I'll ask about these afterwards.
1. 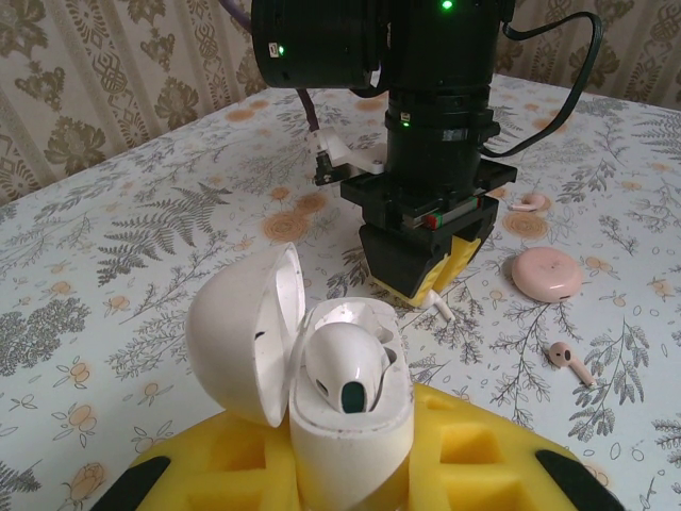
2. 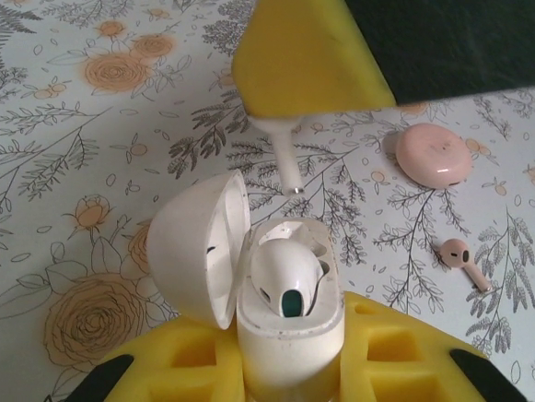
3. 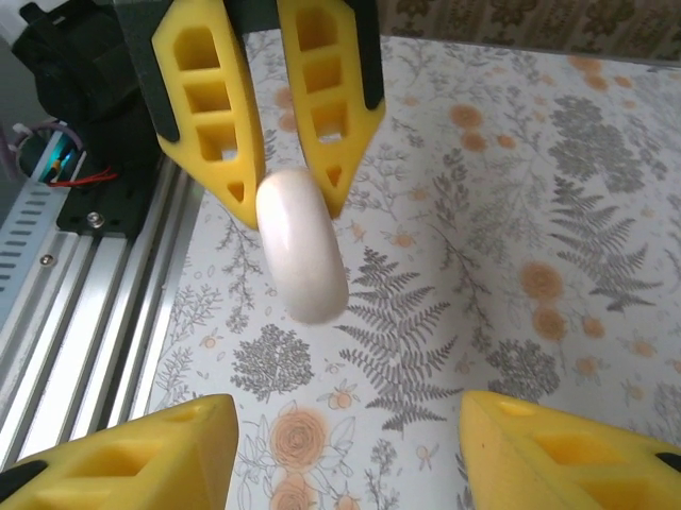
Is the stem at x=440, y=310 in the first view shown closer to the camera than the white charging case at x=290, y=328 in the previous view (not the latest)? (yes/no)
No.

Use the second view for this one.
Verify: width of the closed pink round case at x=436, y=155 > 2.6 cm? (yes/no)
Yes.

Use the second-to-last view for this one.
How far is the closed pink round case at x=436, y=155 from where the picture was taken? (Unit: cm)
22.5 cm.

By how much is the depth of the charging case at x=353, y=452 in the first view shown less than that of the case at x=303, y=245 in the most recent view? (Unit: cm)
5.1 cm.

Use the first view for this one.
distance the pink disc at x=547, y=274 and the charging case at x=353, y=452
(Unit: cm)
28.7 cm.

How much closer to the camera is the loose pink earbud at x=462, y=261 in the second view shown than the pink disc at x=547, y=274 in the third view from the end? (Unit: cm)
11.6 cm.

